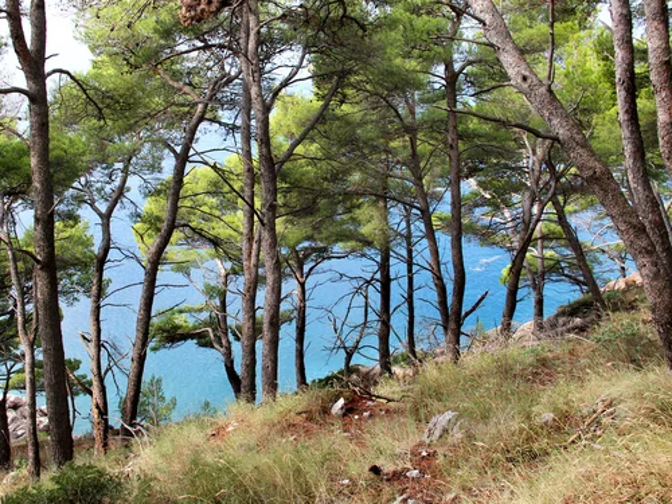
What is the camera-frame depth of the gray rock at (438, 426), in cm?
343.6
